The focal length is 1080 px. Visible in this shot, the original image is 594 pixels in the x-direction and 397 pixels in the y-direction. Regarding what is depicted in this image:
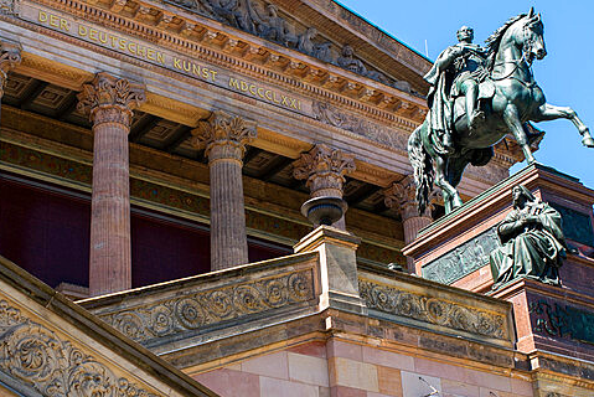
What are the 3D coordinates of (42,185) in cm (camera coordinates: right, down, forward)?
(-697, -35, 2968)

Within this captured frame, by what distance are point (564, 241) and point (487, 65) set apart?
3649mm

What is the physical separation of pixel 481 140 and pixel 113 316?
336 inches

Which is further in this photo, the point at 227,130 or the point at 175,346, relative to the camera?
the point at 227,130

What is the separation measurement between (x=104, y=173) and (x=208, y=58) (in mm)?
5541

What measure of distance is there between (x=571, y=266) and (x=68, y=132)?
18483 millimetres

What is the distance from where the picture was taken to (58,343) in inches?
283

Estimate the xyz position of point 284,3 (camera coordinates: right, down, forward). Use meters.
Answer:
(-0.36, -5.76, 32.14)

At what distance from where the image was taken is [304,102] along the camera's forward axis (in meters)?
30.9

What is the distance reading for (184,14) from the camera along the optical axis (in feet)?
93.7

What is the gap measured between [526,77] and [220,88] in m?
12.6

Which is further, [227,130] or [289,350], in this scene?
[227,130]

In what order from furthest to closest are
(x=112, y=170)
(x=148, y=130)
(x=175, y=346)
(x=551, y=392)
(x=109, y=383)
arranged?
(x=148, y=130)
(x=112, y=170)
(x=551, y=392)
(x=175, y=346)
(x=109, y=383)

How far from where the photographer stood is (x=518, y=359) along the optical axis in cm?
1461

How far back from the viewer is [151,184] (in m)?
32.3

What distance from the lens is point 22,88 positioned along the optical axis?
29.6 m

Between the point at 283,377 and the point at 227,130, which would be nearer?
the point at 283,377

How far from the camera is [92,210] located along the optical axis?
25.1 metres

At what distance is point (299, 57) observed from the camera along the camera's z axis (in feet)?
100

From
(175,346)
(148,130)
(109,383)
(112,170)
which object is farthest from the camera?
(148,130)

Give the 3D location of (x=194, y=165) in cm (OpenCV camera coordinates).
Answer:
(-316, -100, 3323)

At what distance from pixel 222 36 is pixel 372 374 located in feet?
57.4

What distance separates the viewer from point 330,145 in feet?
101
